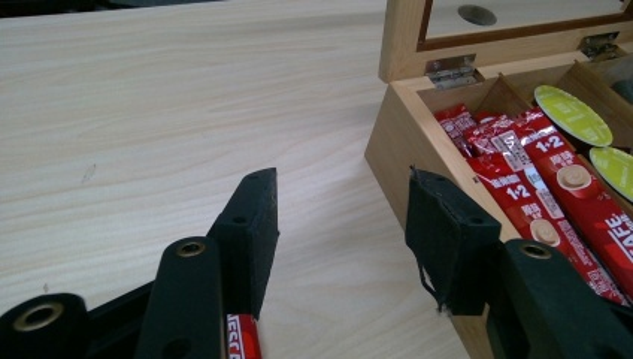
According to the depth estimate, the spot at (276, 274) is 20.2 cm from the camera.
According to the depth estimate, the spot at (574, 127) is 18.8 cm from the camera.
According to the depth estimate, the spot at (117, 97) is 27.5 cm from the camera.
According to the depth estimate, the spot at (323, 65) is 32.4 cm from the camera.
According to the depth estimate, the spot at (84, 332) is 5.7 cm from the camera.
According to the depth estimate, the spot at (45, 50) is 30.1 cm from the camera.
